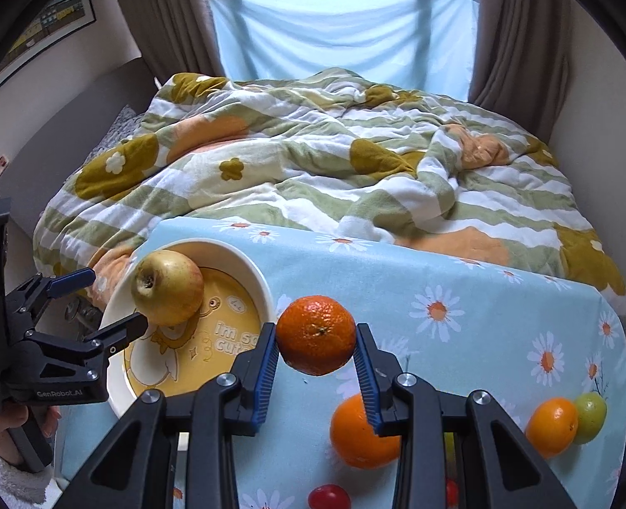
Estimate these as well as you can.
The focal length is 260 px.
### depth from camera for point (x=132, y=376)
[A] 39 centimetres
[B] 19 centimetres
[B]

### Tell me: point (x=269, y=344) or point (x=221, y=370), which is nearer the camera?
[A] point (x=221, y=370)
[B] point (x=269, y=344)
[B]

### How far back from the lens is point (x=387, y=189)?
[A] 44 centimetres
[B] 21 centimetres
[A]

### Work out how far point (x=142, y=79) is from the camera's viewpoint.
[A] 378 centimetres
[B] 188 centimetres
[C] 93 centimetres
[C]

